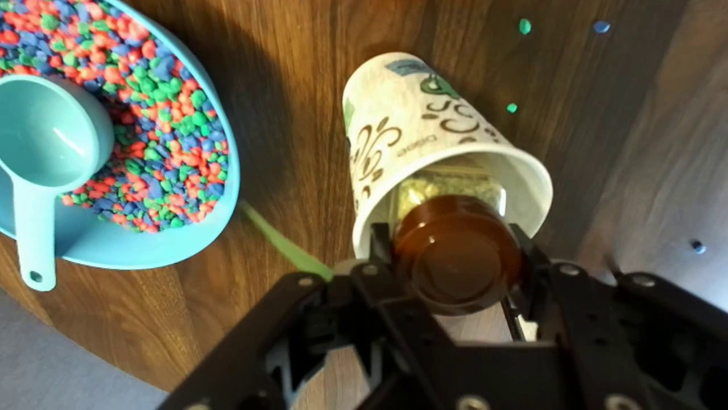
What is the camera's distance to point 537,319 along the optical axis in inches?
5.18

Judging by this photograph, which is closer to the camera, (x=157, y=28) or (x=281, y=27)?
(x=157, y=28)

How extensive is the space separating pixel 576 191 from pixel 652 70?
93 mm

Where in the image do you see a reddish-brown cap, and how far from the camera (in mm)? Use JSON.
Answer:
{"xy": [455, 257], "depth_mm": 137}

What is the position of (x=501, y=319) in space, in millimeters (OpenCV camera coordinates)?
(131, 110, 407)

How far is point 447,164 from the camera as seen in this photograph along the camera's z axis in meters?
0.160

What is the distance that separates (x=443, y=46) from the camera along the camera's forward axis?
0.826 ft

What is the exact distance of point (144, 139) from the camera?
0.802ft

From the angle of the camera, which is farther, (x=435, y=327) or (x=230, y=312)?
(x=230, y=312)

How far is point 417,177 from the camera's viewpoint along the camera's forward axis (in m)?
0.156

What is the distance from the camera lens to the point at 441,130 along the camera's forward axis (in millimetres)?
157

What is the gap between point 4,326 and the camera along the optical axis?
111.7 centimetres

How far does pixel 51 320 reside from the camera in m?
0.409

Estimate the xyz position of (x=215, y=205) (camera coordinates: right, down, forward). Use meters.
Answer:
(-0.094, -0.001, 0.260)

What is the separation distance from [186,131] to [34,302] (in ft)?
0.986

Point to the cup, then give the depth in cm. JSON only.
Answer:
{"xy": [397, 108], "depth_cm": 18.3}

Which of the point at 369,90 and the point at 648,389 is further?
the point at 369,90

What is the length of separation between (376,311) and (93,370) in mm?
1436

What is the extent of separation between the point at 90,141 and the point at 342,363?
332mm
